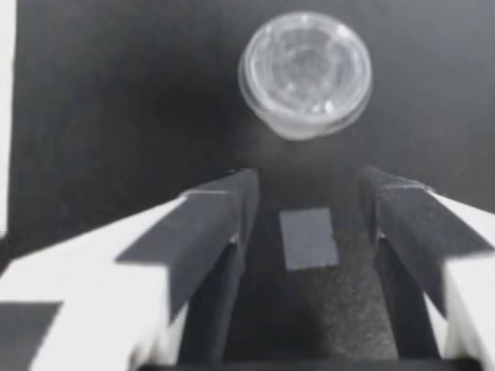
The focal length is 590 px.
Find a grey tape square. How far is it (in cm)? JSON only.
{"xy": [307, 238], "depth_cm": 20.9}
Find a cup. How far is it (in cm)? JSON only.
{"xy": [304, 75], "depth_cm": 22.3}
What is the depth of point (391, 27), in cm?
24.5
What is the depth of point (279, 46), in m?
0.225
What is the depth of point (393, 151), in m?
0.226
